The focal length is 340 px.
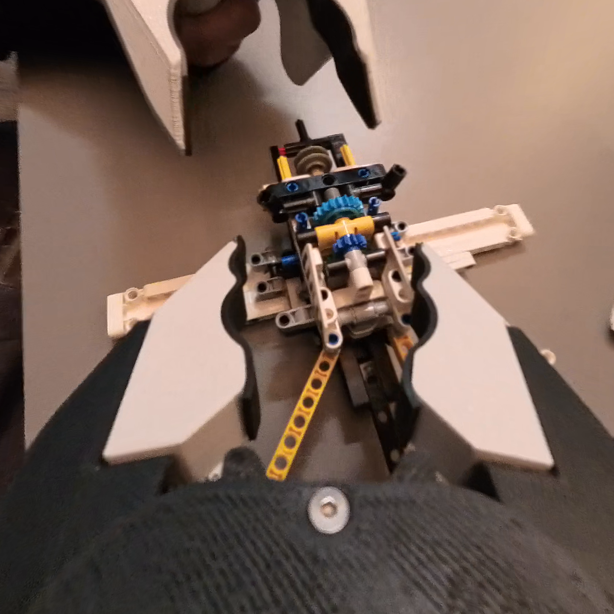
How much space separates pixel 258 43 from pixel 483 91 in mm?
162

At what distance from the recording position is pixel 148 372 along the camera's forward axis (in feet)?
0.263

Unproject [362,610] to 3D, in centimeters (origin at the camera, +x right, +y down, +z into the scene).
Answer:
(0.7, 3.6, 4.5)

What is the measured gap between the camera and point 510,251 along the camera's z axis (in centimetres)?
19.6

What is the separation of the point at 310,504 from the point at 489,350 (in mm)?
53

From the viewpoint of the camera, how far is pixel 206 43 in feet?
0.582

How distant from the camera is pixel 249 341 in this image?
18.6 centimetres

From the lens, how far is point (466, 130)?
0.697 feet

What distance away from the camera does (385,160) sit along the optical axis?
0.208m

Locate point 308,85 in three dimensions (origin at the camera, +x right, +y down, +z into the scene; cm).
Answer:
(0.2, -15.2, 21.9)

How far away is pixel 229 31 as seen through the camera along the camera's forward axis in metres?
0.175

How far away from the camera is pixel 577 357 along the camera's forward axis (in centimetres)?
18.3

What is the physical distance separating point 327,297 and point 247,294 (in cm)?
5.9

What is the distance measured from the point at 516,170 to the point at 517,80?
77mm

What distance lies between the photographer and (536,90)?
0.219 m

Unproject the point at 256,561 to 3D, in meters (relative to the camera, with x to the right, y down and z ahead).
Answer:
(-0.006, 0.032, 0.049)
